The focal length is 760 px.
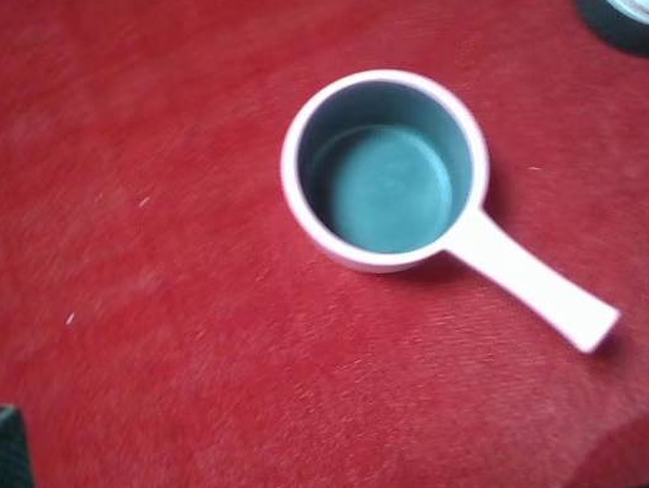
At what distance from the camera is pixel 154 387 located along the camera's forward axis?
1.232 ft

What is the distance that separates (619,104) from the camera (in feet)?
1.314

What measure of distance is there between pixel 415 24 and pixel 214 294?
0.177 meters

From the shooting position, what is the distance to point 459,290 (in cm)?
38.4

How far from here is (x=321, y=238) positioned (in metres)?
0.333

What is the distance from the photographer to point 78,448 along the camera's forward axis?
0.370m

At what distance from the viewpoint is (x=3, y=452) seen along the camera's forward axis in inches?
4.05

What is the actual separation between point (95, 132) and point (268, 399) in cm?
16.5

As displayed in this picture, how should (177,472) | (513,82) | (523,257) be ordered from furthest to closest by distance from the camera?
(513,82), (177,472), (523,257)

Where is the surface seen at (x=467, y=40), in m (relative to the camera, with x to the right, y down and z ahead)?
(0.075, -0.107, 0.407)

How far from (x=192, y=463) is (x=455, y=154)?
0.196m

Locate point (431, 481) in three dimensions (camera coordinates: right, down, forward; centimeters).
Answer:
(5.1, 11.4, 36.7)

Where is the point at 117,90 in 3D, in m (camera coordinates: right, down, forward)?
(-0.109, -0.080, 0.402)

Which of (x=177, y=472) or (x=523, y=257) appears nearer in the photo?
(x=523, y=257)

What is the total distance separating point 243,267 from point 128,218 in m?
0.065

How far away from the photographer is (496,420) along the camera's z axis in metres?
0.372

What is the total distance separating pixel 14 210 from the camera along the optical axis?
39.2 centimetres

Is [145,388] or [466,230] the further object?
[145,388]

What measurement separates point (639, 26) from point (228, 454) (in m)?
0.289

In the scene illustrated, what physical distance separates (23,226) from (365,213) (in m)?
0.175

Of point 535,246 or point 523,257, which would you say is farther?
point 535,246

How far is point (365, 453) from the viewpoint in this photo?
0.369 metres

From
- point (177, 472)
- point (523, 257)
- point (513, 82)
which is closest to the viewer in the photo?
point (523, 257)
